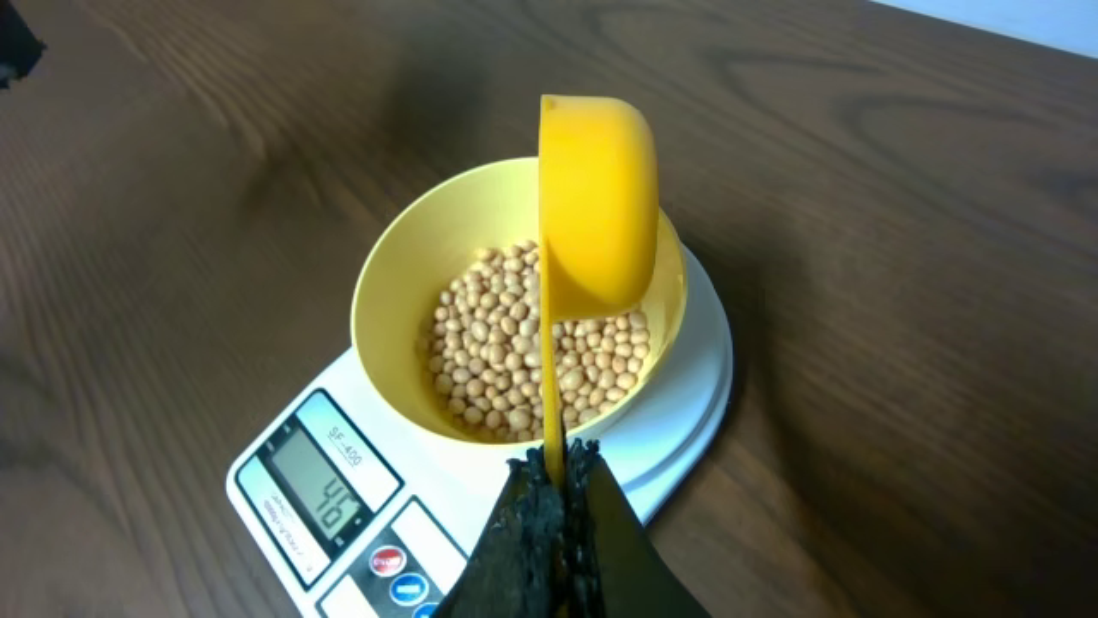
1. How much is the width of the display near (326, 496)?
Approx. 0.019 metres.
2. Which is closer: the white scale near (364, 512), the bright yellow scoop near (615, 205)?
The bright yellow scoop.
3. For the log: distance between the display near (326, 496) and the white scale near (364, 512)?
Approx. 0.020 metres.
